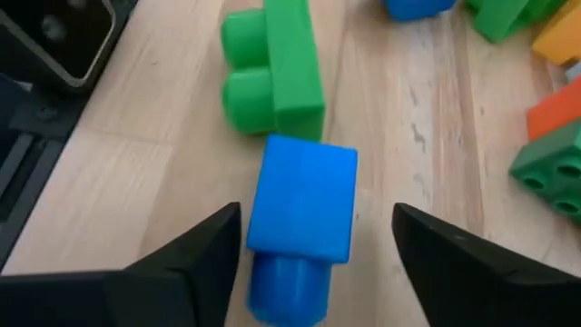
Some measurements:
| required lateral move for the green building brick at [273, 98] | left |
| fingertip distance (the blue brick at [301, 218]) (cm) | 2.8 |
| the orange brick at [557, 44] left/right of gripper | right |
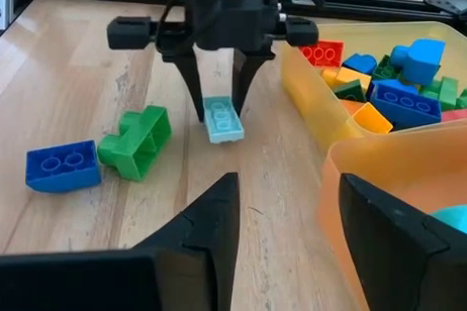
| required lateral move for the blue brick at [63, 170] | left |
| fingertip distance (the yellow brick at [368, 118]) (cm) | 19.6 |
| the small green brick at [348, 92] left/right of gripper | right |
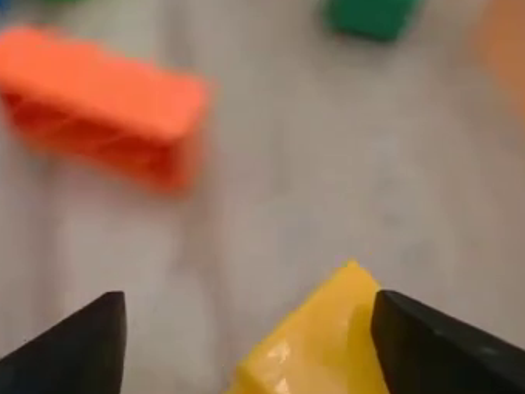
| required lateral move for the orange brick at [98, 107] | left |
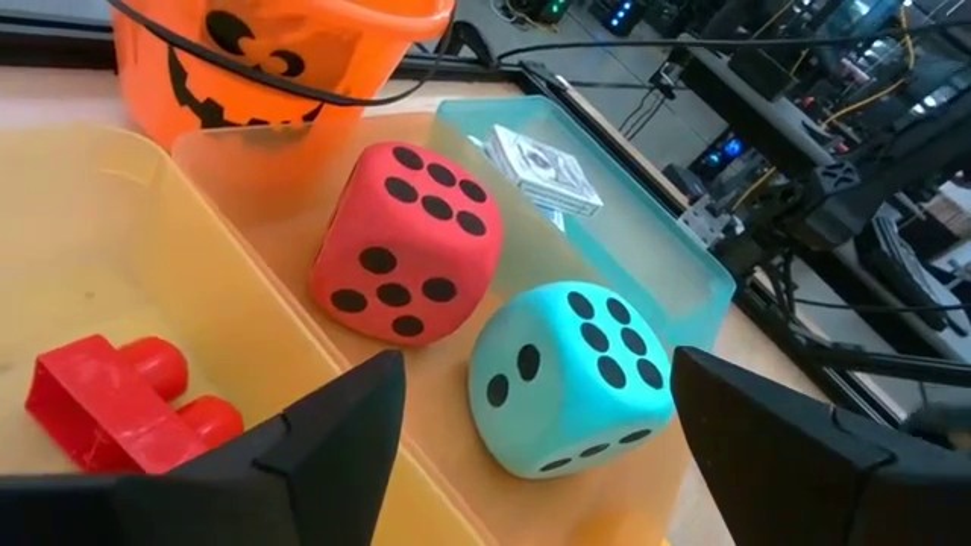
| required lateral move for the red die at [402, 272] | left |
